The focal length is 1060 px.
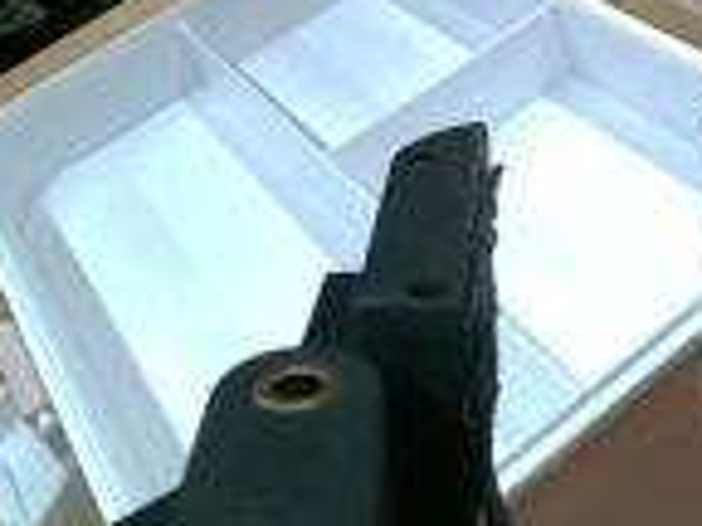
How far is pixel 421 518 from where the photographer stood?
79mm

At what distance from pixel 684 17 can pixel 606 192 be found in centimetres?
23.9

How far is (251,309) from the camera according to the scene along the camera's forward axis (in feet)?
0.891

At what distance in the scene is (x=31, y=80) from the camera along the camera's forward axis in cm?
63.3

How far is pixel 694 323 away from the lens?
0.613 ft

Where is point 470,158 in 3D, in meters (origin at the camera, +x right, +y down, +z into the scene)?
(0.011, -0.010, 0.096)

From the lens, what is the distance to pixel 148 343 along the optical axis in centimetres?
27.6

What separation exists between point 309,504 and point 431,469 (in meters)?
0.018

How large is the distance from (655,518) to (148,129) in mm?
200

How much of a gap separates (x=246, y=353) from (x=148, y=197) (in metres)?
0.077

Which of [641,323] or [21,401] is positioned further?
[21,401]

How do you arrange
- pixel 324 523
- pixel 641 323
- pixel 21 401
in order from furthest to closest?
1. pixel 21 401
2. pixel 641 323
3. pixel 324 523

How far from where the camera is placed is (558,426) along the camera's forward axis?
0.184 metres

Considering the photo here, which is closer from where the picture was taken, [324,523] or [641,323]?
[324,523]

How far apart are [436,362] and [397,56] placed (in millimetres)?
253

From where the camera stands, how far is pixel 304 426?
68 mm

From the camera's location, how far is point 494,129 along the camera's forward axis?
0.281 m

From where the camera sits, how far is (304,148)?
27.2cm

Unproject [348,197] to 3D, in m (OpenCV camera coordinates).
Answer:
(0.000, -0.016, 0.257)

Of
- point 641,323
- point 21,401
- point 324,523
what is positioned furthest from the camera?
point 21,401

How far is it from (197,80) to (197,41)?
0.015 metres

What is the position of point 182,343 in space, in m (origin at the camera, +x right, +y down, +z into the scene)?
(-0.039, 0.019, 0.271)
